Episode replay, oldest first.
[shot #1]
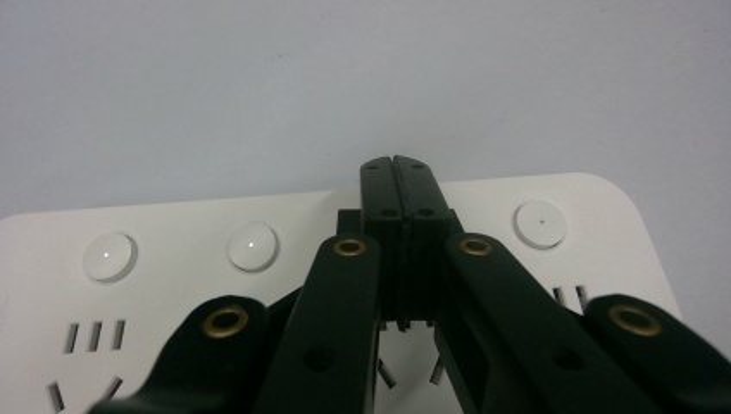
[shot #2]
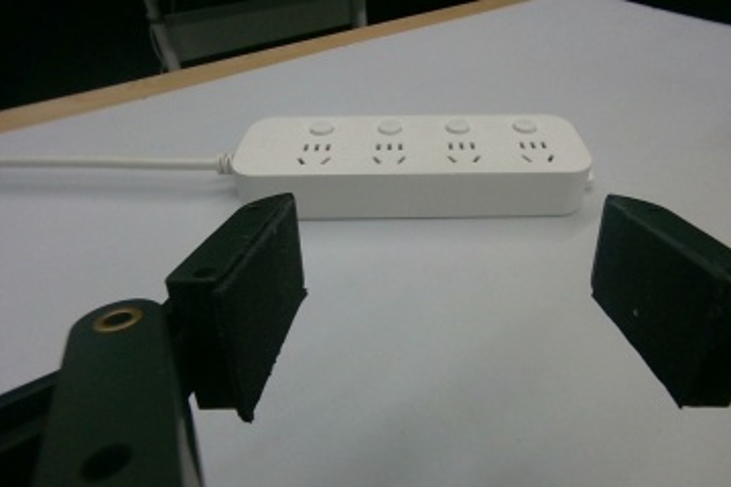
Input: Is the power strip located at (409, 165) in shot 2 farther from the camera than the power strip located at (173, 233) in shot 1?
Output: Yes
